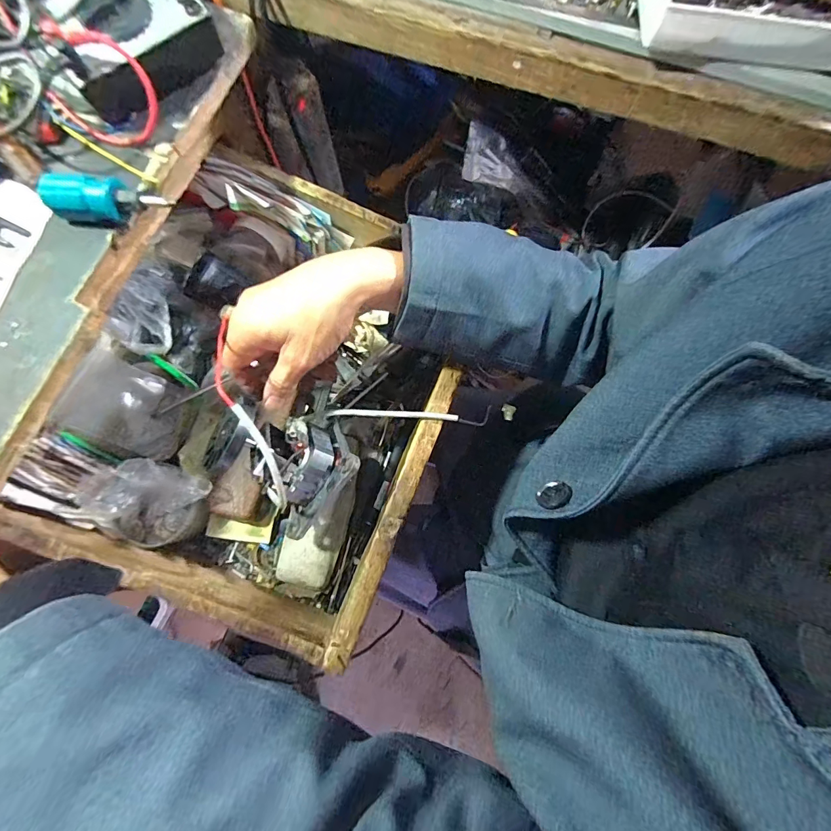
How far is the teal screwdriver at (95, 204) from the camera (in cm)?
29.0
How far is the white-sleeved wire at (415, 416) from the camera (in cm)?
37.9
